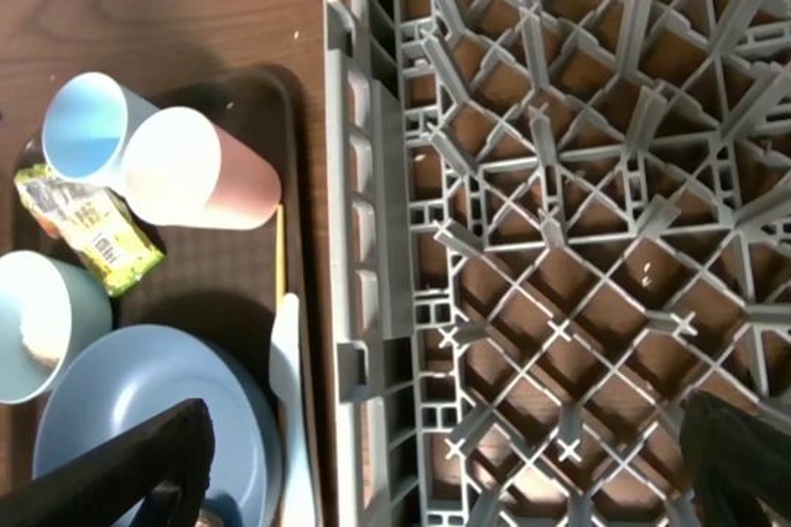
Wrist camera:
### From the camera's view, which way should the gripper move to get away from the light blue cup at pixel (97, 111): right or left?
right

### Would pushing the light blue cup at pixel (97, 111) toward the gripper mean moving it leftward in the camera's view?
no

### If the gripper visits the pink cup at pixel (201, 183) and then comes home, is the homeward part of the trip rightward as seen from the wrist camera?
yes

